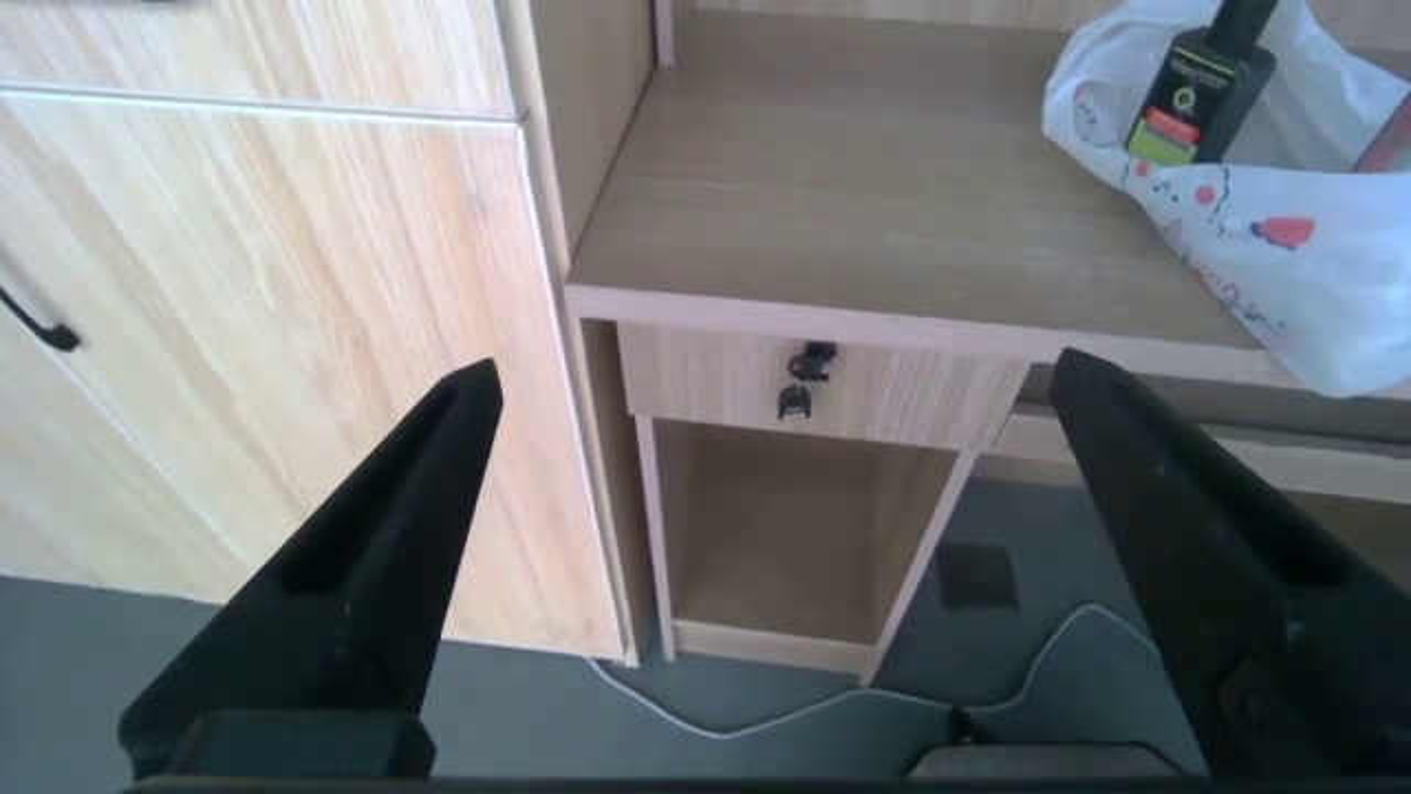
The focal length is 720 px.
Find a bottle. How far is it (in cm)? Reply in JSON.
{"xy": [1218, 67], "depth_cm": 49.8}
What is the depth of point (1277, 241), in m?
0.41
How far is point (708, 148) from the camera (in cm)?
58.9
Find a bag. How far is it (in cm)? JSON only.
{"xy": [1286, 228], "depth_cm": 40.5}
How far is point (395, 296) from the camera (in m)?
0.50
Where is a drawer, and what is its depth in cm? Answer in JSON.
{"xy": [922, 398], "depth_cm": 53.6}
